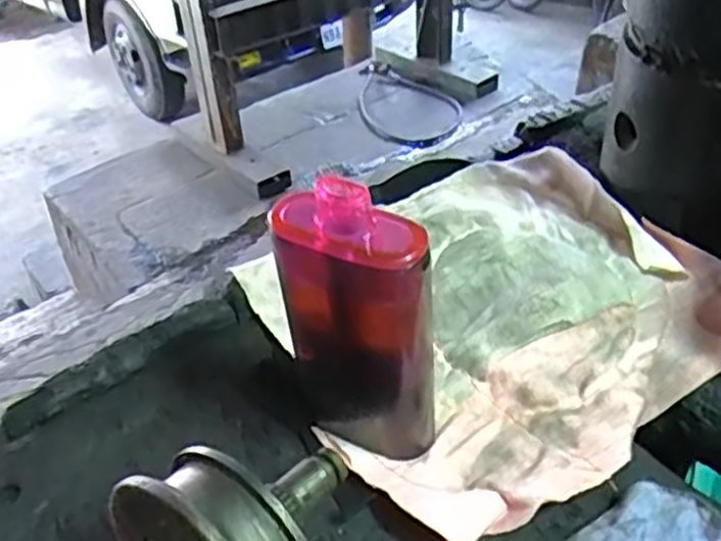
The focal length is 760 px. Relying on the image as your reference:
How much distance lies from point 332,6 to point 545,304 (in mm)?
2103

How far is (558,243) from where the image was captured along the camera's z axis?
1.037 feet

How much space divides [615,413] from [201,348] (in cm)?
15.6

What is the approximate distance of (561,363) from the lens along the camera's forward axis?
27.4 cm

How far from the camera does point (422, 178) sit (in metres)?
0.357

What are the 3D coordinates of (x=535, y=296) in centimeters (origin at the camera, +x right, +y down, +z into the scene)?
(6.7, 1.0, 28.9)

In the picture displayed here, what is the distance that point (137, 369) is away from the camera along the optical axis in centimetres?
29.2

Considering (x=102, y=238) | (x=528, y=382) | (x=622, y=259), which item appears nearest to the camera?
(x=528, y=382)

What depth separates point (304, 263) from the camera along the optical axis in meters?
0.211

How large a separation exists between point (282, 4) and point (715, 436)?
206.7cm

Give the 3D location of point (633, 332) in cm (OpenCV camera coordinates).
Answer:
(10.0, 2.3, 27.9)

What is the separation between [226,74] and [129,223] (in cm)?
59.5

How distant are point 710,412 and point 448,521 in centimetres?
10.8

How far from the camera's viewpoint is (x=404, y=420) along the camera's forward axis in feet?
0.844

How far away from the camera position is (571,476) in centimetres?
23.7

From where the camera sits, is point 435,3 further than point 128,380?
Yes

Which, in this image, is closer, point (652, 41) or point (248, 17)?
point (652, 41)

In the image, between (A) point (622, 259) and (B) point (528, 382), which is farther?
(A) point (622, 259)

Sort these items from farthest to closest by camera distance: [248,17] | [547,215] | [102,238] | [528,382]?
[102,238] → [248,17] → [547,215] → [528,382]

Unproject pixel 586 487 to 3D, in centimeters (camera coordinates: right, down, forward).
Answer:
(7.0, 6.8, 23.6)

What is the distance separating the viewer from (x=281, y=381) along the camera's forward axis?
285 millimetres

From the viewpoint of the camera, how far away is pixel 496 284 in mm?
303

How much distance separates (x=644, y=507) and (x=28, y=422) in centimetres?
21.1
